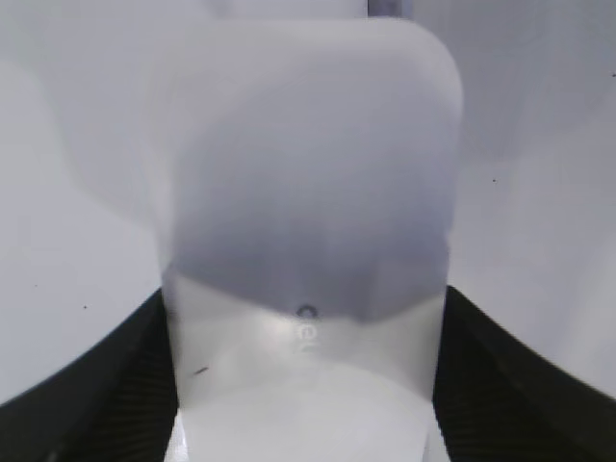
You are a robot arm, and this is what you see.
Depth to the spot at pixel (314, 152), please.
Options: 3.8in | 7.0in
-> 3.8in
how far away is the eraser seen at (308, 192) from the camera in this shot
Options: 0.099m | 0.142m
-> 0.099m
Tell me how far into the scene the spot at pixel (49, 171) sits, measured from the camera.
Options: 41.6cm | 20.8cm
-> 20.8cm
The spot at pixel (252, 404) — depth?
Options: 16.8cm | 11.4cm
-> 11.4cm
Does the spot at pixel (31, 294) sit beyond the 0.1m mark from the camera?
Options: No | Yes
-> Yes
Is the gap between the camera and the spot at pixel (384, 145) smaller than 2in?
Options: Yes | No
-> No
